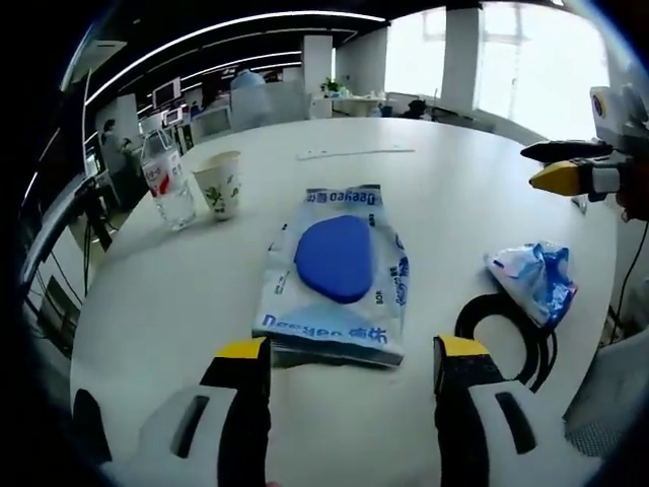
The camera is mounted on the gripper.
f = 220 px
1. Tell me which of the point at x=223, y=131 and the wipes packet near x=336, y=272 sits nearer to the lens.
the wipes packet near x=336, y=272
2. What is the distance between the camera and the point at x=358, y=66?
390 cm
3. How much distance separates the camera from the point at x=330, y=387?
12 cm
4. What is the depth value of the point at x=164, y=208?
22 cm
5. How far off is the point at x=511, y=242 from whoever took this picture?
24 cm
